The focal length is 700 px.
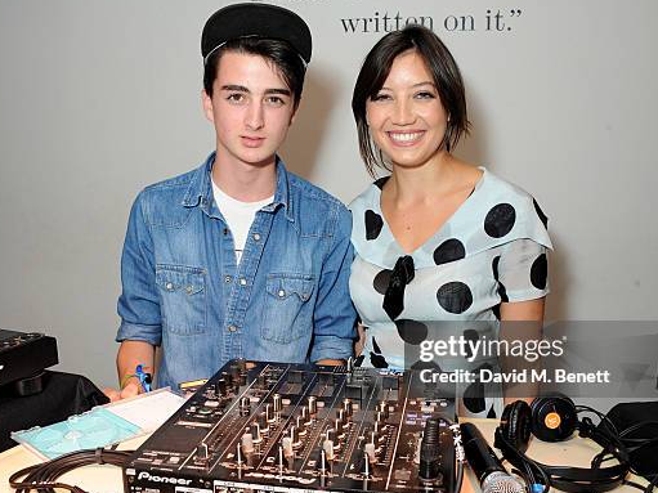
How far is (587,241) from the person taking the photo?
2.44 metres

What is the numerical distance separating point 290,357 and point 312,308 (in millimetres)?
133

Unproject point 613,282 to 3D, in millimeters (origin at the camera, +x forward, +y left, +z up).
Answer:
(2468, -1000, -127)

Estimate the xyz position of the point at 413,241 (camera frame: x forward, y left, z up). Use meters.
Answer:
(1.65, -0.20, 0.01)

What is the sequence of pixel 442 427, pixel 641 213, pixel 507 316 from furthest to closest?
pixel 641 213 > pixel 507 316 > pixel 442 427

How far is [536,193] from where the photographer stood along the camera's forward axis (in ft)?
7.96

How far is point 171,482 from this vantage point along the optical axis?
0.92 m

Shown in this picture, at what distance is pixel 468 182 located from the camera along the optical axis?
5.50 feet

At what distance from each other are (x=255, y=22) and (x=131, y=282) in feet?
2.31

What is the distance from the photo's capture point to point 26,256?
2840 mm

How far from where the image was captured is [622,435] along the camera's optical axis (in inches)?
49.8

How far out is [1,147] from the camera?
2.77 m

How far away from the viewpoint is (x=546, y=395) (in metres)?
1.28

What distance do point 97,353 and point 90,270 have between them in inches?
13.1

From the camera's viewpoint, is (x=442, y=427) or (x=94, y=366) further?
(x=94, y=366)

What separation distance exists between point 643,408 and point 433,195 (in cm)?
66

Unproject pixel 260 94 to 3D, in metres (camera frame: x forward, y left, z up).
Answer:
(1.65, 0.16, 0.35)

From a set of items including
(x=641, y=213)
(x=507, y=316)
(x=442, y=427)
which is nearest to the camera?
(x=442, y=427)

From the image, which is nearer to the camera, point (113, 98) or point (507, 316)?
point (507, 316)

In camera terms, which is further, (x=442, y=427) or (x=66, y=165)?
(x=66, y=165)

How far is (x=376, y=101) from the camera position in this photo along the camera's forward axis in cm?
169

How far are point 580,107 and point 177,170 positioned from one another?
56.3 inches

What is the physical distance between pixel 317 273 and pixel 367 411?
0.67 meters
